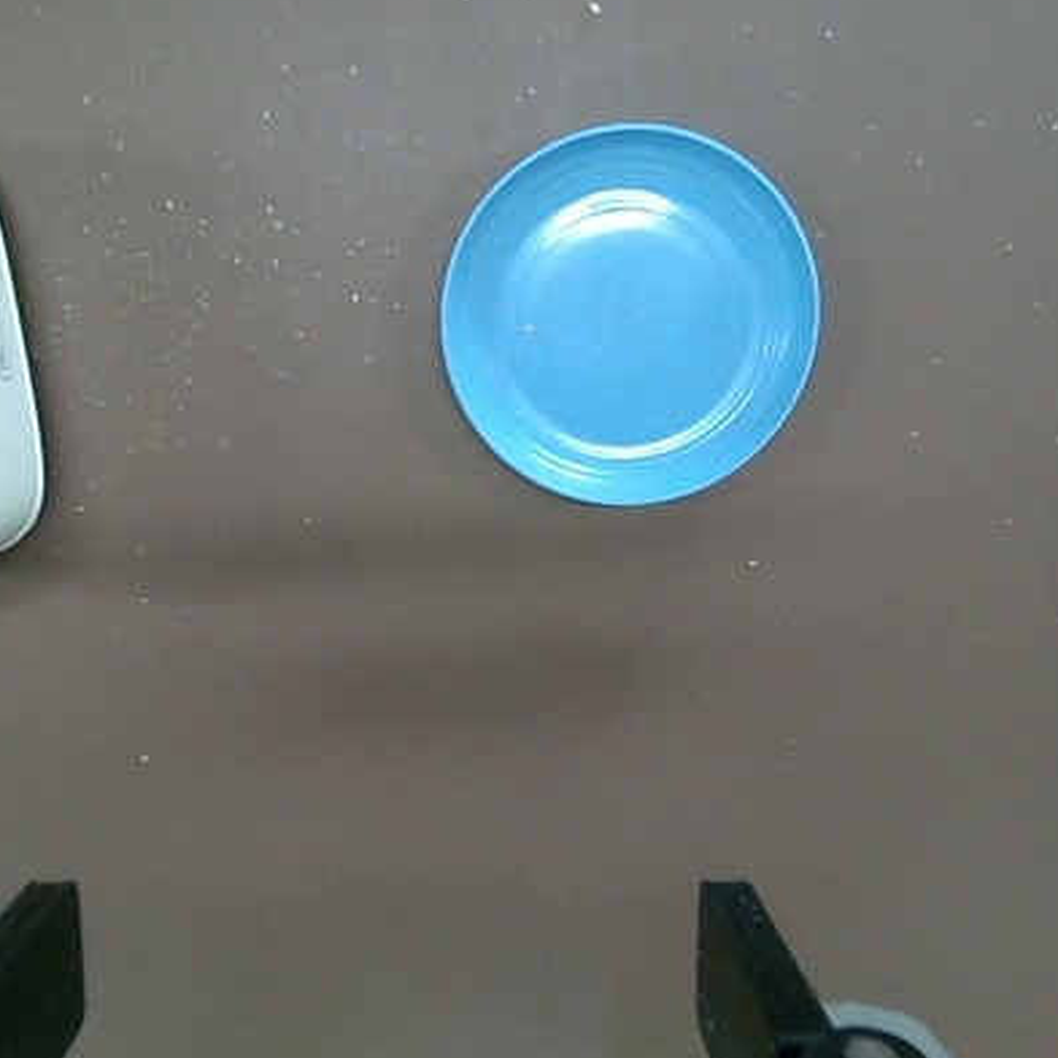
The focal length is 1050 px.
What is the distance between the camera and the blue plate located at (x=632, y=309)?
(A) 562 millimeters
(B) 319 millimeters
A
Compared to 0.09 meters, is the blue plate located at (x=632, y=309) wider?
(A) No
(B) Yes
B
